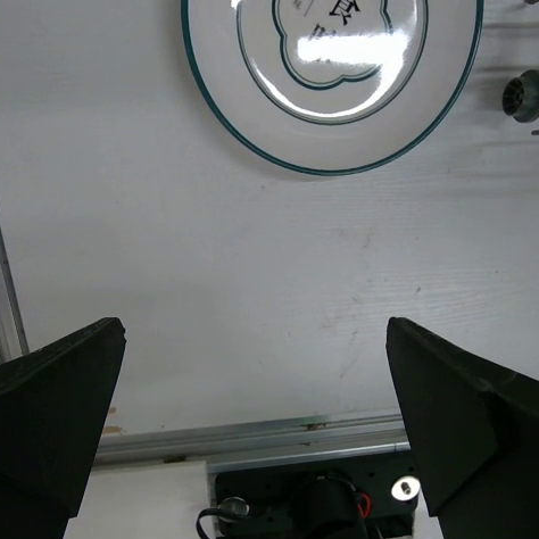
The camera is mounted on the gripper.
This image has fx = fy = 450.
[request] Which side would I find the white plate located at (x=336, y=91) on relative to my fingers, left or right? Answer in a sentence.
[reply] To line up with the white plate located at (x=336, y=91), the gripper must shift right.
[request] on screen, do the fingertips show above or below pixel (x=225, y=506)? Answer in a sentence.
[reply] In the picture, the fingertips are above pixel (x=225, y=506).
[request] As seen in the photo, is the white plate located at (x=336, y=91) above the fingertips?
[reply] Yes.
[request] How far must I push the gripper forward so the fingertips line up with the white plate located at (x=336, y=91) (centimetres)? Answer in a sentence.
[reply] For the fingertips to be even with the white plate located at (x=336, y=91), the arm must advance 22.2 centimeters.
